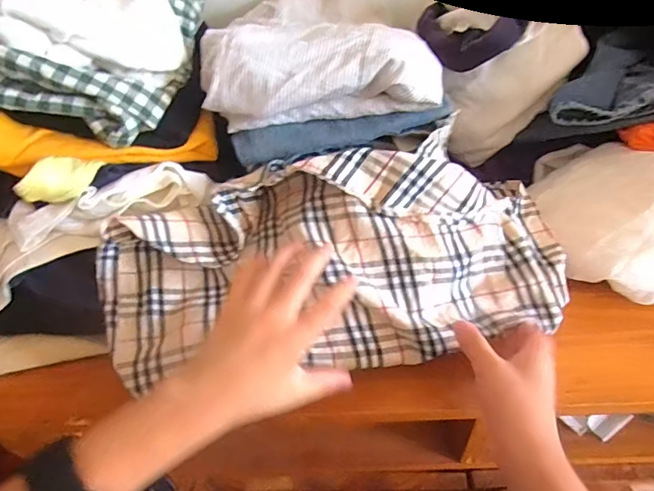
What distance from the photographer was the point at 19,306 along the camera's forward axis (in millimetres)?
387

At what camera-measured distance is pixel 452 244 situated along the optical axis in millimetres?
356

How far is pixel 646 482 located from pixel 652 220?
32.4 cm

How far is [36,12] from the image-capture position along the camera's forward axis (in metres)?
0.343

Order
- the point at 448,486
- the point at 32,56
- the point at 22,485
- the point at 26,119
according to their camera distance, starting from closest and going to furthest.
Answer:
1. the point at 22,485
2. the point at 32,56
3. the point at 26,119
4. the point at 448,486

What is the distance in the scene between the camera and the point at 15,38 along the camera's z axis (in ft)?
1.124

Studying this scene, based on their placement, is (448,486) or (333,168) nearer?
(333,168)

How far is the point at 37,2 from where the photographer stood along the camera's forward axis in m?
0.348

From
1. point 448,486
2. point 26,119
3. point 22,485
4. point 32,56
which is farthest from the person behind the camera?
point 448,486

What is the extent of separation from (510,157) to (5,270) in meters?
0.555

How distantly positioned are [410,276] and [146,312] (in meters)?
0.215

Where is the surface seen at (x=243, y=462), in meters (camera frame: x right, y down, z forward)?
(-0.099, 0.256, 0.513)

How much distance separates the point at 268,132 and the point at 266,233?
0.094 metres

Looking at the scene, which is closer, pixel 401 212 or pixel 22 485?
pixel 22 485

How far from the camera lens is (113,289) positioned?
14.15 inches

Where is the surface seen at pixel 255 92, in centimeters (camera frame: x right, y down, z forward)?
(-6.1, -13.0, 36.7)

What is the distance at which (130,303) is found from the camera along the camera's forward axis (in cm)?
35.7

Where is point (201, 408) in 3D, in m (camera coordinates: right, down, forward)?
(-0.075, 0.097, 0.258)

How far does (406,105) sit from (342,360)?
0.752ft

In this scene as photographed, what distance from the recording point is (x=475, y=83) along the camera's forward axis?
1.622 feet

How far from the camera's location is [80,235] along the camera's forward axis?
1.252 ft

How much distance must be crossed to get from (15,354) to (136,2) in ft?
1.141

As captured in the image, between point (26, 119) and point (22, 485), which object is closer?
point (22, 485)
